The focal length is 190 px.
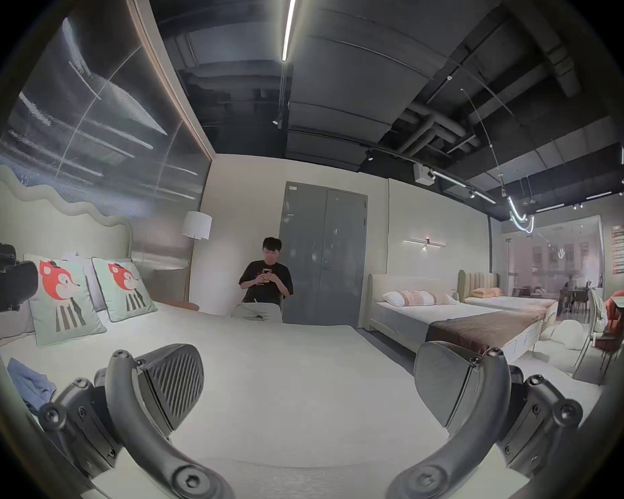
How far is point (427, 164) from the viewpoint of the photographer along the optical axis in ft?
8.572

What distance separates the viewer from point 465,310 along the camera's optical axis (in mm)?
2115

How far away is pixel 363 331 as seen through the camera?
289.6 cm

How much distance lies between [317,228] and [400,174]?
2.150 meters

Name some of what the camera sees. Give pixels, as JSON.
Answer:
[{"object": "crumpled blue T-shirt", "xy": [29, 383]}]

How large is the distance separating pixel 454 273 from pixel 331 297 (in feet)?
9.351

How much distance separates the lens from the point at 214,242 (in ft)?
9.116

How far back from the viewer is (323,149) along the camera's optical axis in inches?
110.91

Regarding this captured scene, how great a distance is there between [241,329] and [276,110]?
3.673m

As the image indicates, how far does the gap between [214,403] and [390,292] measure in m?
2.859

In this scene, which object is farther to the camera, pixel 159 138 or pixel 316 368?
pixel 159 138

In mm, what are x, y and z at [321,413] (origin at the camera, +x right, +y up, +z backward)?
(27, -480, -429)

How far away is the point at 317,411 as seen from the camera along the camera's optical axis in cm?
43.9

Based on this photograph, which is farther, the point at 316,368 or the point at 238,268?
the point at 238,268

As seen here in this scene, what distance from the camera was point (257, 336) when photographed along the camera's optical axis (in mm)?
1015

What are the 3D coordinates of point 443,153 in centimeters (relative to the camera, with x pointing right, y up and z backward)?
(293.4, 215.8, -330.3)

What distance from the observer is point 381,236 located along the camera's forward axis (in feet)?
10.735

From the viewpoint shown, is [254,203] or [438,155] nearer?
[254,203]
